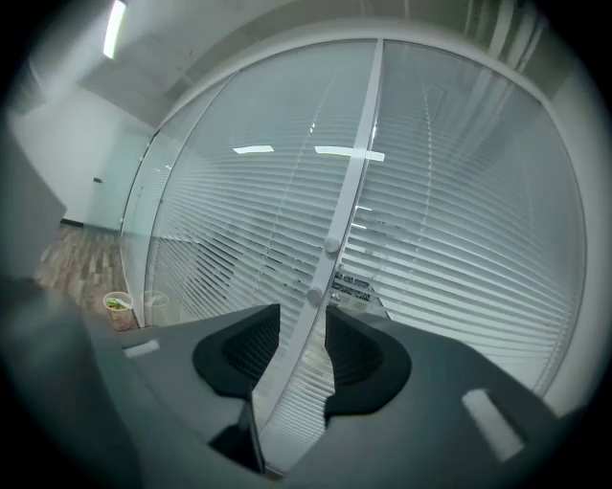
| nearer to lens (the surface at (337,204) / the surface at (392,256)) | The surface at (392,256). |
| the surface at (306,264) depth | 28.0 cm. |
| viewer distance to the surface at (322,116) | 30.5 cm. |
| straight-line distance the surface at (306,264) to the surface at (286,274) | 4.7 cm. |
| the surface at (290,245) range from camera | 29.8 cm. |
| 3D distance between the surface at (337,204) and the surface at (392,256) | 13.4 cm. |
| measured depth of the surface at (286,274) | 29.4 cm. |
